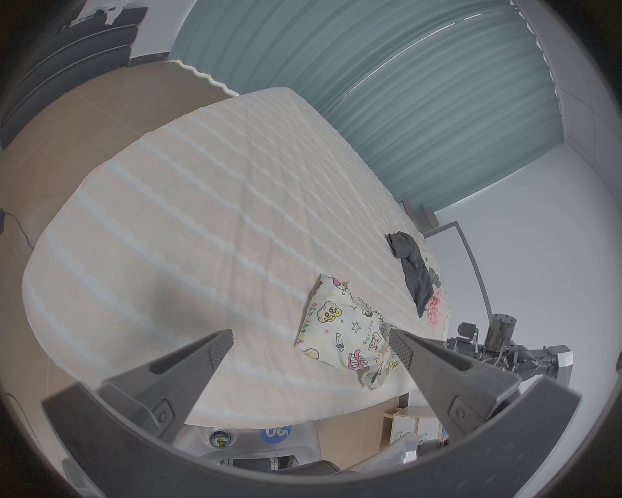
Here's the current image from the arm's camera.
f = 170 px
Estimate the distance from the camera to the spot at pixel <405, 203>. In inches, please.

72.0 inches

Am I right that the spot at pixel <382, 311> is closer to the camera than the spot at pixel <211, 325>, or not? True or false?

False

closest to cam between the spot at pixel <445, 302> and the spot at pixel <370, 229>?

The spot at pixel <370, 229>

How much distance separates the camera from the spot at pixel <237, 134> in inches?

14.9 inches

